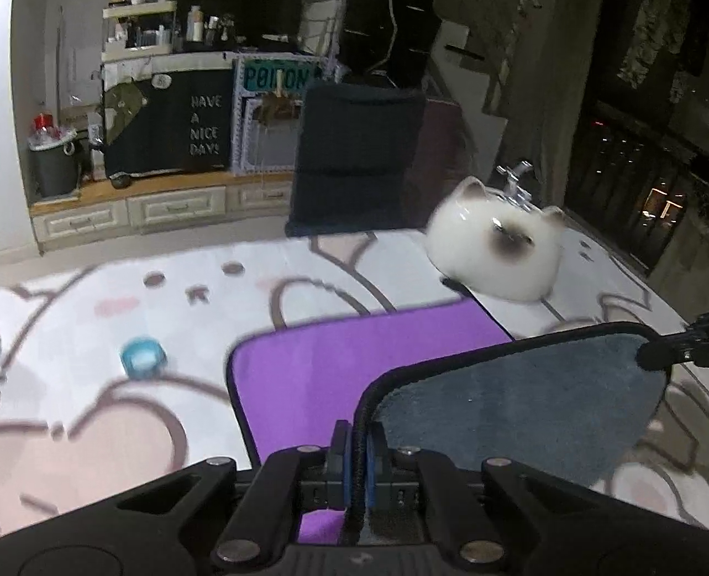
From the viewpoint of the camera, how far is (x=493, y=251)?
46.0 cm

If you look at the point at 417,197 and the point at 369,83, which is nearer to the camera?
the point at 369,83

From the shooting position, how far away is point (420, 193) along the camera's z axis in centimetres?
212.2

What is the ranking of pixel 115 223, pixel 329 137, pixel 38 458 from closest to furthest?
pixel 38 458, pixel 329 137, pixel 115 223

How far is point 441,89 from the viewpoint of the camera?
202.6cm

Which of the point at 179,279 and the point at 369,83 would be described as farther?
the point at 369,83

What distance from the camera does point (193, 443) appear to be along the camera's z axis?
270mm

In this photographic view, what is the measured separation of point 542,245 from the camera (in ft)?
1.49

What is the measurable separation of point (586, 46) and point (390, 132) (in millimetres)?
2298

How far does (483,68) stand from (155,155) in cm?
180.6

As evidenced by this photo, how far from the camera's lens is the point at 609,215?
8.464 ft

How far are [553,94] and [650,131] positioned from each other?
2.580 ft

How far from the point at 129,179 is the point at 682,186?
3194 mm

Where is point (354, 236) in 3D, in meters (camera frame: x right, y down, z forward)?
(0.000, -0.068, 0.547)

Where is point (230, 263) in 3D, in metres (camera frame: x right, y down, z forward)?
(-0.140, -0.029, 0.452)

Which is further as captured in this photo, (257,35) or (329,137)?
(257,35)

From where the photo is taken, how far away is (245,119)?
1770 mm

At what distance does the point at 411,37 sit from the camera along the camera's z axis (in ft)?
5.67

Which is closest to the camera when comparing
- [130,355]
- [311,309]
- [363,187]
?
[130,355]

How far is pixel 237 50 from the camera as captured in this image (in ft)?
5.37

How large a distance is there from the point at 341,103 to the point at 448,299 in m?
0.78

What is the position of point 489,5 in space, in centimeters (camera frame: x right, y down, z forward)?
(72.6, -159.6, 181.4)

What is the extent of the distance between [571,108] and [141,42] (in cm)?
273.5
